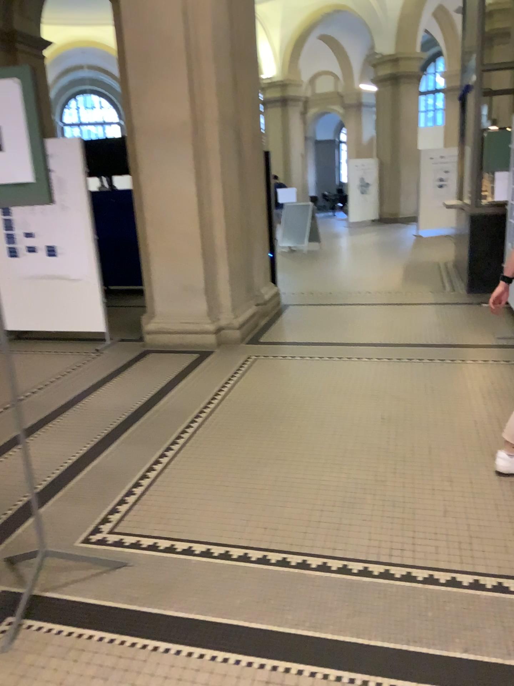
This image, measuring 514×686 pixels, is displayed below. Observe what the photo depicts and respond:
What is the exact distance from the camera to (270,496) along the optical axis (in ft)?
8.82

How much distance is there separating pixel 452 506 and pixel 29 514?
75.0 inches

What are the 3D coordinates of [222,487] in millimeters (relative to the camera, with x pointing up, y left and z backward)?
(-742, 164, -2783)

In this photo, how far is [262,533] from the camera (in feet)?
7.89

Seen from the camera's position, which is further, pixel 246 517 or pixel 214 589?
pixel 246 517

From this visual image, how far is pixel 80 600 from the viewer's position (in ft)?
6.79

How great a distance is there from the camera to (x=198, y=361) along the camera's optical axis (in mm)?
4738

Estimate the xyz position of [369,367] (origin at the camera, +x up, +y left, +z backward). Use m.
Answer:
(-0.24, -0.87, -4.38)

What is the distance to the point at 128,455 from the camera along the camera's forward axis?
315 centimetres

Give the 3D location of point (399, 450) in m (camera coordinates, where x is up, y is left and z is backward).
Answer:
(-0.61, -0.77, -3.06)

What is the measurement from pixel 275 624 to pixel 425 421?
5.99 feet

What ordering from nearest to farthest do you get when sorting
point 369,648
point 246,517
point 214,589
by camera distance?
point 369,648
point 214,589
point 246,517

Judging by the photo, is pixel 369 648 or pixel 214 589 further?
pixel 214 589

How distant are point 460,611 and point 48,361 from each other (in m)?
4.00

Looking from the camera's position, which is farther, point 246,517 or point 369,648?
point 246,517

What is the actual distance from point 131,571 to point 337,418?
167 cm

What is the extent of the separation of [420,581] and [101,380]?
2.98 m

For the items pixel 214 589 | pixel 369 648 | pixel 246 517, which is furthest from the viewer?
pixel 246 517

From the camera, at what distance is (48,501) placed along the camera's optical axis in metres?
2.73

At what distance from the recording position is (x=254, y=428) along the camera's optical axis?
134 inches

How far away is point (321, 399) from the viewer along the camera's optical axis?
3803 millimetres

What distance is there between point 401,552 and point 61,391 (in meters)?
2.84

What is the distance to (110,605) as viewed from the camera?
204 centimetres
